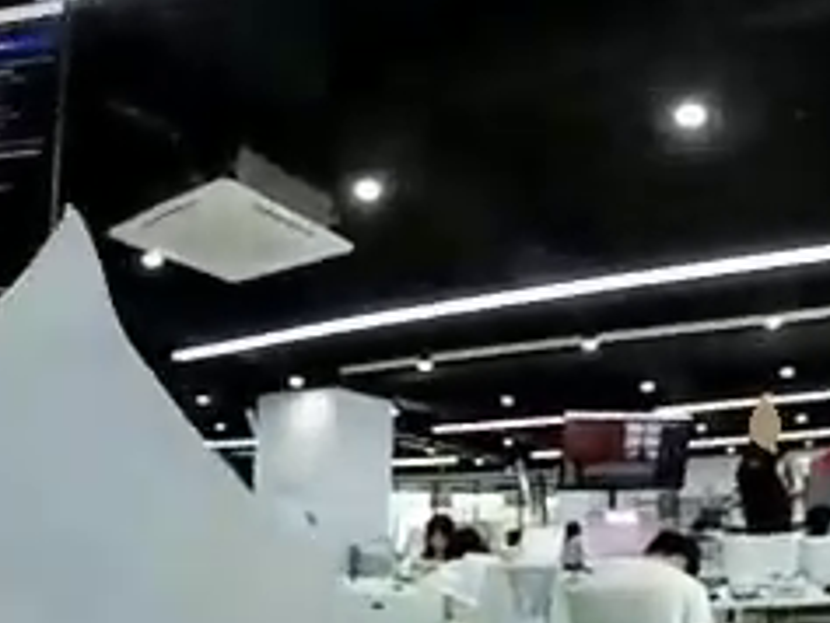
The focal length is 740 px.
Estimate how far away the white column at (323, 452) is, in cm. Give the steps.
Actual size ≈ 116.1 cm
Endpoints: (323, 390), (323, 544)
Apparent size = 544 − 390 = 154 px
Depth = focal length × actual size ÷ apparent size = 740 × 116.1 ÷ 154 = 557.9 cm
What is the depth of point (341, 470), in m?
5.451
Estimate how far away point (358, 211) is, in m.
4.015
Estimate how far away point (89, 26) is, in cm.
249.4
